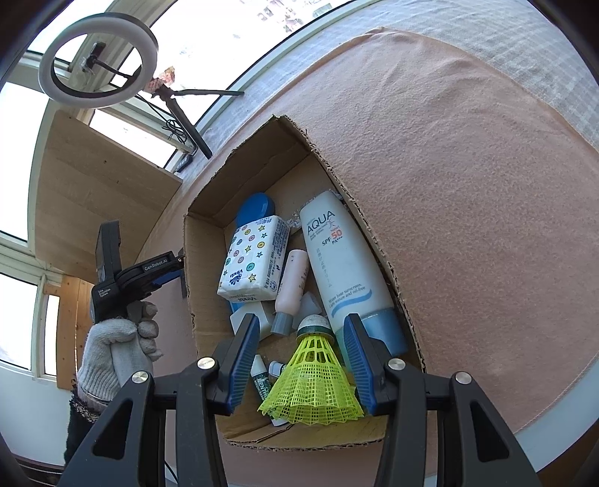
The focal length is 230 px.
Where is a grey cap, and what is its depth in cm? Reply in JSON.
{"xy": [283, 320], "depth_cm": 17.3}
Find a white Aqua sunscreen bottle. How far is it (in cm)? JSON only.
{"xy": [350, 281], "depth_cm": 14.7}
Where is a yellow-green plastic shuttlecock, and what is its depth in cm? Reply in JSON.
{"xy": [313, 391], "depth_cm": 10.9}
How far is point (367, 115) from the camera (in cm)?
21.3
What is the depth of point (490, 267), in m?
0.123
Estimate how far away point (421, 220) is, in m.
0.161
